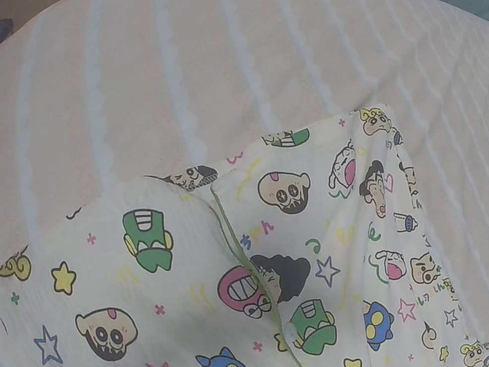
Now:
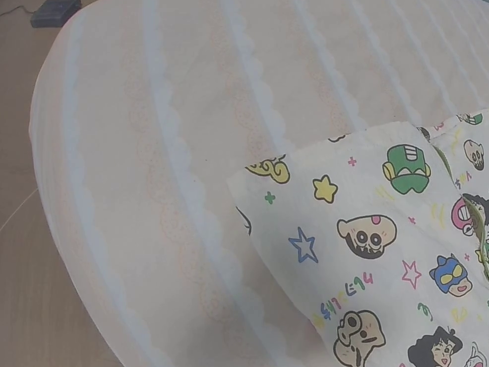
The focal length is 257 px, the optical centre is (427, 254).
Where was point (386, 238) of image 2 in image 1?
[127, 335]
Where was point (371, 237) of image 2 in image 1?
[111, 334]
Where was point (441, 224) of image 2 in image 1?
[209, 307]
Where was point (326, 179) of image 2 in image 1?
[64, 266]
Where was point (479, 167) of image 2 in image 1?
[295, 208]
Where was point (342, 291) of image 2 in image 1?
out of view
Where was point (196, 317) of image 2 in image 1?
out of view
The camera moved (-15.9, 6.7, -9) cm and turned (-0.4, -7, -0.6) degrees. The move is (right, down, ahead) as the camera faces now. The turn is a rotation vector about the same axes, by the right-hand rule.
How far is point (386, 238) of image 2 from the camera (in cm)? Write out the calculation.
In image 1: (127, 335)
Lens distortion: too large to triangulate
Depth ≈ 22.2 cm
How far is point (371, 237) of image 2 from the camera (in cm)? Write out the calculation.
In image 1: (111, 334)
Lens distortion: too large to triangulate
Depth ≈ 21.4 cm
